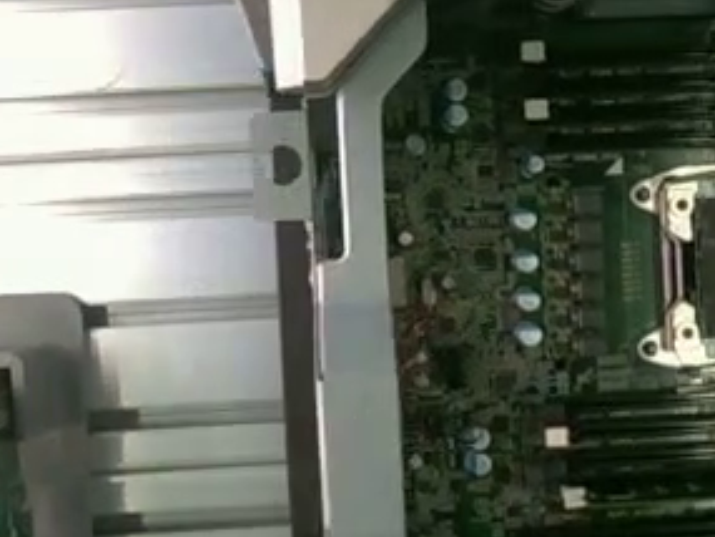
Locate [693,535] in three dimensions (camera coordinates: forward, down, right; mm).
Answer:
(355, 98, 123)

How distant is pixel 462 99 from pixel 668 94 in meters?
0.07

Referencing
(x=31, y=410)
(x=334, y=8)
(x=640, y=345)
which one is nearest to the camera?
(x=334, y=8)

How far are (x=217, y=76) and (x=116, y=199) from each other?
0.196 ft

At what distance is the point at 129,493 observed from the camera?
0.37 metres

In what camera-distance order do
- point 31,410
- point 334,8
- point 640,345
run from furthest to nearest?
1. point 640,345
2. point 31,410
3. point 334,8

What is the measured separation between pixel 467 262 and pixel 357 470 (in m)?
0.16

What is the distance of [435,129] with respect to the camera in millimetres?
359

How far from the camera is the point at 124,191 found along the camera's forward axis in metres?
0.38

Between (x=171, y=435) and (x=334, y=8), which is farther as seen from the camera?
(x=171, y=435)

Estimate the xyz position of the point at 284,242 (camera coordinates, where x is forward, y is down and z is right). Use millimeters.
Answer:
(357, -9, -26)

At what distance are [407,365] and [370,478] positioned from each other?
147mm

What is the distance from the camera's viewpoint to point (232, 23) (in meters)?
0.38

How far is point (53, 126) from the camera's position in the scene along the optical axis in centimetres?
37.5

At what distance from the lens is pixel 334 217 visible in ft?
0.74

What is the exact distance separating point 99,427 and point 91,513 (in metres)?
0.03

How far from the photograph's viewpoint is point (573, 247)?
1.175 feet

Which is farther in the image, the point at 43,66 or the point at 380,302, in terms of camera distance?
the point at 43,66

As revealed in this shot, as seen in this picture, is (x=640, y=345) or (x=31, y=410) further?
(x=640, y=345)

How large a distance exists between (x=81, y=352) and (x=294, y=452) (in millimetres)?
89

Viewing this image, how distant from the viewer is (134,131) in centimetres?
37.6

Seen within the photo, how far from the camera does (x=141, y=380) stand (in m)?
0.38

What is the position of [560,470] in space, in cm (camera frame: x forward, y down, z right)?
(34.3, 7.1, 7.1)
